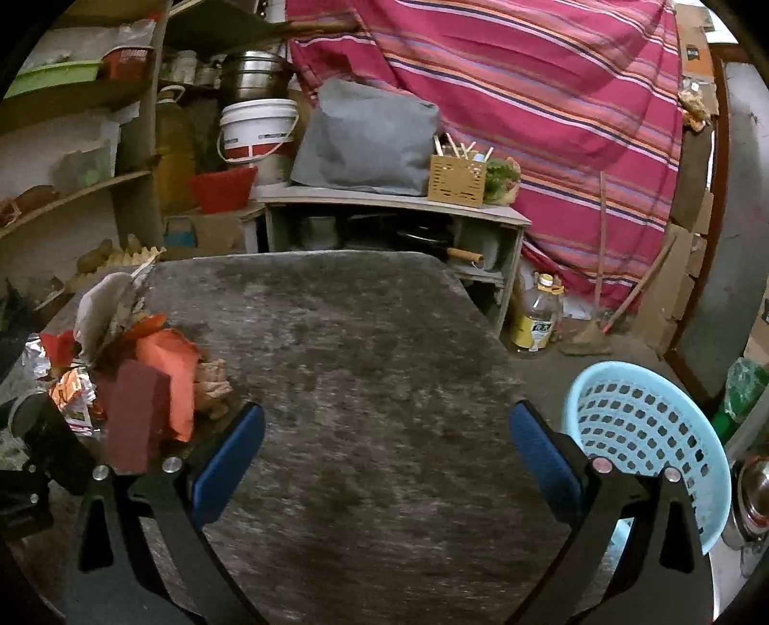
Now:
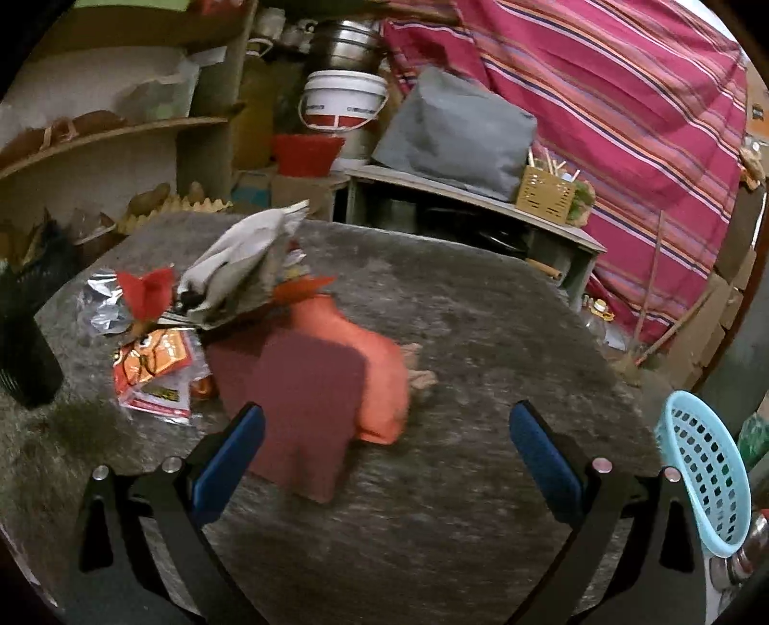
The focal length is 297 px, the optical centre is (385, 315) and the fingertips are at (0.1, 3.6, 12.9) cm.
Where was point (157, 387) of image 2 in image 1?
[70, 411]
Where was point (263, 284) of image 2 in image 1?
[110, 330]
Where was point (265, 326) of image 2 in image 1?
[121, 360]
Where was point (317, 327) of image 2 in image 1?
[146, 356]
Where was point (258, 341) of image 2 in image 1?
[118, 371]
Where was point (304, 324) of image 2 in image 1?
[140, 355]
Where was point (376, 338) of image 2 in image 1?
[181, 358]
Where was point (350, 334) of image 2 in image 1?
[165, 358]
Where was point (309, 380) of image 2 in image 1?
[136, 395]
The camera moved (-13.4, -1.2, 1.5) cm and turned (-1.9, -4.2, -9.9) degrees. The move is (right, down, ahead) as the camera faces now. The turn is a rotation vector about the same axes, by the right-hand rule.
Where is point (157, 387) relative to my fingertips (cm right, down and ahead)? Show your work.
In image 1: (70, 411)
Lens distortion: too large to triangulate
Estimated depth ~ 14.1 cm
Right of the camera ~ -14.3 cm
Down from the camera ~ 4.5 cm
Offset = (right, down, depth) - fingertips = (-14.3, 4.5, 14.1) - (0.1, 3.6, 12.9) = (-14.4, 0.9, 1.2) cm
Between the fingers? no
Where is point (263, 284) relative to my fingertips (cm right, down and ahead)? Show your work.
In image 1: (110, 330)
Lens distortion: too large to triangulate
Estimated depth ~ 15.8 cm
Right of the camera ~ -7.0 cm
Down from the camera ~ -1.8 cm
Offset = (right, down, depth) - fingertips = (-7.0, -1.8, 15.8) - (0.1, 3.6, 12.9) = (-7.1, -5.4, 2.9) cm
Between the fingers? no
